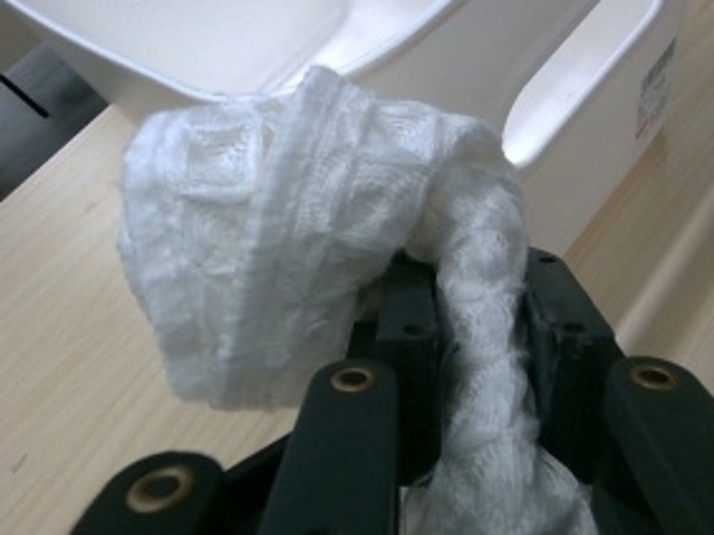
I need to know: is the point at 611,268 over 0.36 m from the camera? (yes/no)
No.
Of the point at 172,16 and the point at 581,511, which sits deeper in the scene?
Between the point at 172,16 and the point at 581,511, the more distant from the lens is the point at 172,16.
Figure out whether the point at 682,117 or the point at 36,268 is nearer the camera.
Out of the point at 36,268 and the point at 682,117, closest to the camera is the point at 682,117.
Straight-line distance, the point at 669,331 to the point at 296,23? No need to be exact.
A straight line from the point at 669,331 to the point at 296,23 would be 0.28 m long.
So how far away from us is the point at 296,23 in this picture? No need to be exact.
The camera sees the point at 296,23 at a depth of 0.35 m.
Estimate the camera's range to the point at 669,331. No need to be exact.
The point at 669,331 appears at a camera distance of 0.19 m.
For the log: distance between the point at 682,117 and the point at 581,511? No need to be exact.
From the point at 682,117 to the point at 581,511 it is 0.22 m.
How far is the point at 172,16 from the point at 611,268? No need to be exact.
Straight-line distance, the point at 172,16 to the point at 611,268: 0.27 m.
